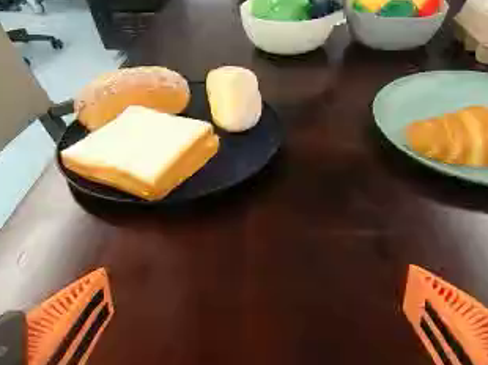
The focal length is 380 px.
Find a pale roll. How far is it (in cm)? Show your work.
Position in the image: (232, 99)
Opposite edges: (208, 99), (262, 99)
Apparent span = 262 - 208 = 54 px
Actual span ≈ 6.2 cm
Distance = focal length * actual span / apparent span = 380 * 6.2 / 54 = 43.6 cm
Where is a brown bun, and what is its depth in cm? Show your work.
Position in the image: (131, 96)
Opposite edges: (75, 106), (186, 83)
Apparent span = sqrt((186 - 75)^2 + (106 - 83)^2) = 113 px
Actual span ≈ 13.0 cm
Distance = focal length * actual span / apparent span = 380 * 13.0 / 113 = 43.7 cm
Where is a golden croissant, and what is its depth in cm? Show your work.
Position in the image: (477, 134)
Opposite edges: (476, 106), (476, 165)
Apparent span = 165 - 106 = 59 px
Actual span ≈ 6.4 cm
Distance = focal length * actual span / apparent span = 380 * 6.4 / 59 = 41.2 cm
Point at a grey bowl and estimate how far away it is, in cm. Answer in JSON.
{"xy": [395, 27], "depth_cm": 58.3}
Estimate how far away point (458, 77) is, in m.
0.521
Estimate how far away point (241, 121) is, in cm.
42.7
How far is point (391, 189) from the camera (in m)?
0.374
